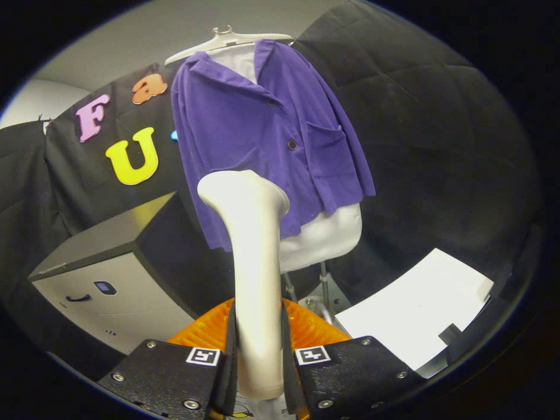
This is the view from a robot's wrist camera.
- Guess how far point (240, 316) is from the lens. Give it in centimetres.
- ~10.1 cm
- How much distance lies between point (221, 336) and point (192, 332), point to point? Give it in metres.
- ~0.017 m
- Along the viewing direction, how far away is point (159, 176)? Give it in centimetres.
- ~73.1 cm
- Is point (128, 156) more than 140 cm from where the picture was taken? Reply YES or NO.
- NO
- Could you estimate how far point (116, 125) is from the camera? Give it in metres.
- ~0.592 m
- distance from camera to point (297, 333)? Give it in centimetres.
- ~8.7 cm
